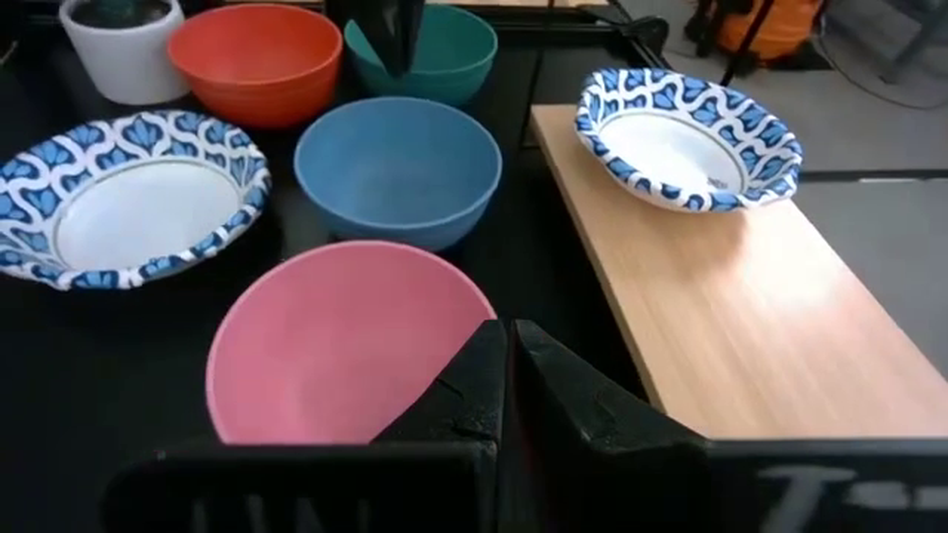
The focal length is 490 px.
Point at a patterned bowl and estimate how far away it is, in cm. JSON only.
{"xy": [702, 154], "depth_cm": 43.1}
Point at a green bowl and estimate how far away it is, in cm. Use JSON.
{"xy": [455, 46], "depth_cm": 54.1}
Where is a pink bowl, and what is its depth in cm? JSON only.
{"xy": [344, 332], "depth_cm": 31.1}
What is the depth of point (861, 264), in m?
1.737
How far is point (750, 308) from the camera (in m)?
0.328
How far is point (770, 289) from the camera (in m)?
0.343
